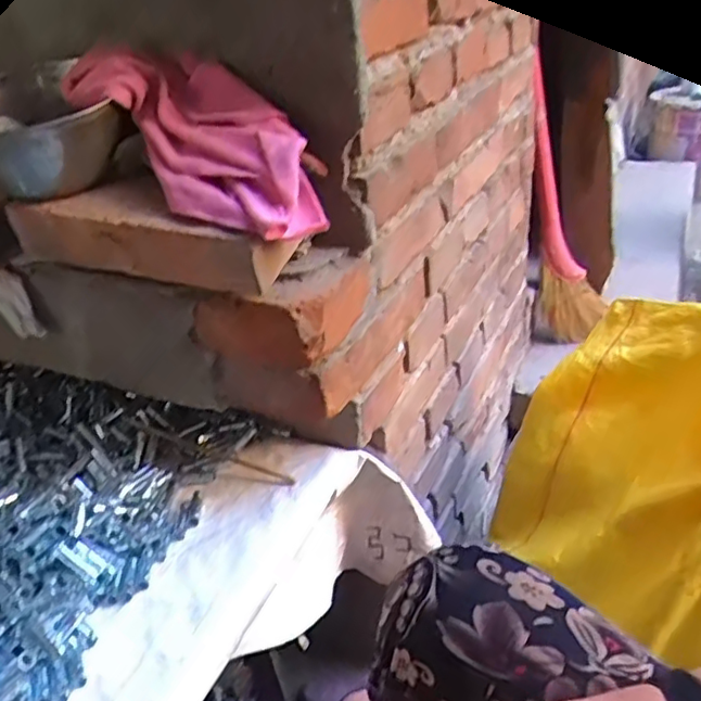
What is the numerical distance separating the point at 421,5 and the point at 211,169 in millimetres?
259

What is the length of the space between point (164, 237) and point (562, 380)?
0.526m

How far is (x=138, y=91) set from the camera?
1.756ft

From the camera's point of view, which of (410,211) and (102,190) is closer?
(102,190)

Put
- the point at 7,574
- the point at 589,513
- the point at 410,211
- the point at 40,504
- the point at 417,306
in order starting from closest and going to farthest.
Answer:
the point at 7,574, the point at 40,504, the point at 410,211, the point at 417,306, the point at 589,513

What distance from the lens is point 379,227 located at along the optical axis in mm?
596

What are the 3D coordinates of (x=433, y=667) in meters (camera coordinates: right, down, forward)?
(0.054, 0.206, 0.431)

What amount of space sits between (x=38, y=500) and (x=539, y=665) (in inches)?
17.20

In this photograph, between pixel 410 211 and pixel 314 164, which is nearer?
pixel 314 164

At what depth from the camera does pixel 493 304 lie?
102.1cm

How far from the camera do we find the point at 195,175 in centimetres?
51.0

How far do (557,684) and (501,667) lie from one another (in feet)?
0.107

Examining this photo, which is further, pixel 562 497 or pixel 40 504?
pixel 562 497

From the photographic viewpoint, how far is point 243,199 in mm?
496

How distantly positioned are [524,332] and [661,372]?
464 mm

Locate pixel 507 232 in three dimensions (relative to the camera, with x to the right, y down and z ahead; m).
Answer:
(0.234, -0.176, 0.987)

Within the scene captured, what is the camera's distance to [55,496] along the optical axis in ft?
1.922

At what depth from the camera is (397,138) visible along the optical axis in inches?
23.46

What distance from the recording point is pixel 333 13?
49.3cm

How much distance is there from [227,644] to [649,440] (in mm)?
548

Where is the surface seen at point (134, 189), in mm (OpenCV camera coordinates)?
(-181, -134, 552)

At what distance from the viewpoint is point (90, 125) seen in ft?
1.756

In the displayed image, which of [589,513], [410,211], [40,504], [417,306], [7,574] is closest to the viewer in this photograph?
[7,574]
